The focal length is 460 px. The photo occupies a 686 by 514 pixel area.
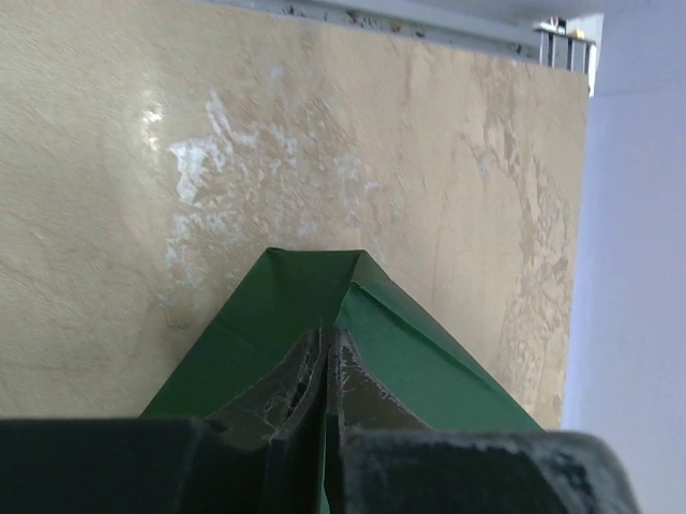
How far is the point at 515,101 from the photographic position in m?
0.298

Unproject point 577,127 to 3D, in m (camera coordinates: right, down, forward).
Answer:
(0.182, -0.100, 0.353)

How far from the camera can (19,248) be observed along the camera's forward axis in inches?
5.80

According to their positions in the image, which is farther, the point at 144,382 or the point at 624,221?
the point at 624,221

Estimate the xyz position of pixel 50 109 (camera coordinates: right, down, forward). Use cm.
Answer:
(-9.3, -4.7, 14.7)

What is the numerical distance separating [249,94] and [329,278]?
3.29 inches

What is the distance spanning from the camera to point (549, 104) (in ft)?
1.063

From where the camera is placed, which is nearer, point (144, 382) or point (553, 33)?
point (144, 382)

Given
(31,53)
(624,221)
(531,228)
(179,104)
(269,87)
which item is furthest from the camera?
(624,221)

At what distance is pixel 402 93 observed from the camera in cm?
23.7

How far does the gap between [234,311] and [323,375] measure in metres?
0.100

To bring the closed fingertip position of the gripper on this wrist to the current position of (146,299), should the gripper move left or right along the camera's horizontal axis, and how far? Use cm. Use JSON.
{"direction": "left", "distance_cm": 6.9}

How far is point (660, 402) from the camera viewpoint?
14.56 inches

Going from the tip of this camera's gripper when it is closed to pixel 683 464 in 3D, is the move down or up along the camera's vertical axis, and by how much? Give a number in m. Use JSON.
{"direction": "down", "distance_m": 0.143}

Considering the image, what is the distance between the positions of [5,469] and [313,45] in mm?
201

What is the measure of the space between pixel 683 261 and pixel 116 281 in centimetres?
38.6

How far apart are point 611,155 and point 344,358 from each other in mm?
361

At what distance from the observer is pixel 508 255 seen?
1.051 ft

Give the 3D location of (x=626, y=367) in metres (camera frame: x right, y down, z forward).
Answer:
(0.243, 0.095, 0.388)

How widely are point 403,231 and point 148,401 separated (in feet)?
0.488

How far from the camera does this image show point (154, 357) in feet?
0.587

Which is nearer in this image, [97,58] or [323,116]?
[97,58]

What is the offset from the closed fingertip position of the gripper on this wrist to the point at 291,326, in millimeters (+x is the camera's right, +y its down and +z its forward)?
(-17, 3, 40)

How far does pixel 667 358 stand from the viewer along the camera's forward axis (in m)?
0.362

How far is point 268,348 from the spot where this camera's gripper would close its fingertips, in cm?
4.5

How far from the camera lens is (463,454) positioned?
31 mm

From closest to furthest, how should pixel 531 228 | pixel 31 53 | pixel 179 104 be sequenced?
pixel 31 53
pixel 179 104
pixel 531 228
